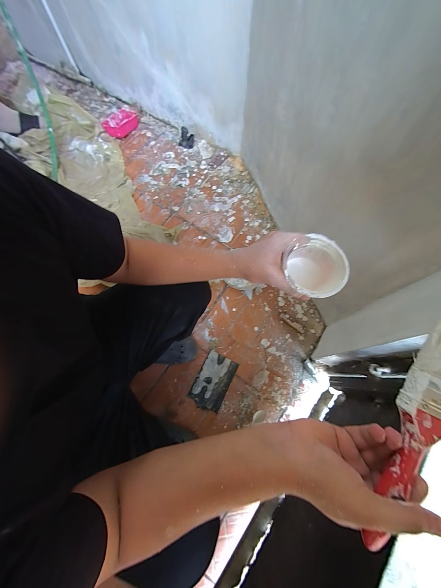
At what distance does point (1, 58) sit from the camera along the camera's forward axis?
1368 mm

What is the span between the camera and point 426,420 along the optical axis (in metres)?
0.189

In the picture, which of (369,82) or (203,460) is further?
(369,82)

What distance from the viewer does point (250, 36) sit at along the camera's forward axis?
692 mm

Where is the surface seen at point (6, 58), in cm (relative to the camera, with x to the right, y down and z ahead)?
(-137.8, -151.9, 136.9)

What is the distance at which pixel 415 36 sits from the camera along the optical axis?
1.000ft

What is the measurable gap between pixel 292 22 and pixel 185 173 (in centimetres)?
62.9

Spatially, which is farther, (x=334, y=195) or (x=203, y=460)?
(x=334, y=195)

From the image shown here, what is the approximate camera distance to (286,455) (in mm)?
211

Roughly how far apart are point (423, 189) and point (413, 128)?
3.61 inches

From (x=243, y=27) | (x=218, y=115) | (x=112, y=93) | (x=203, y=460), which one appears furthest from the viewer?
(x=112, y=93)

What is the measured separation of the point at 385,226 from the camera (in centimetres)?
43.9

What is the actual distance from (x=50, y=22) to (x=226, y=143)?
108.4 centimetres

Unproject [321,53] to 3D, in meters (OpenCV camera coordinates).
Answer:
(0.220, -0.524, 0.463)

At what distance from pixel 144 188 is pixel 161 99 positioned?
475 mm

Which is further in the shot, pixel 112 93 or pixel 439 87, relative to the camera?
pixel 112 93

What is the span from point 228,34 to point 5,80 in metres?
1.610

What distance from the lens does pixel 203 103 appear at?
3.167 feet

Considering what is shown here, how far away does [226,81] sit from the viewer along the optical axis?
86.7 centimetres

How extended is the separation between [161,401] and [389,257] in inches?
30.00

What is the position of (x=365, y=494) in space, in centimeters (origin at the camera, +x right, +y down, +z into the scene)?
(12.4, 17.1, 18.2)

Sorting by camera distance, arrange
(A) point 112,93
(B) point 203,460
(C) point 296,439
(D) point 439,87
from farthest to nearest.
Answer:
(A) point 112,93 → (D) point 439,87 → (B) point 203,460 → (C) point 296,439

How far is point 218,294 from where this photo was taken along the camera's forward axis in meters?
0.835
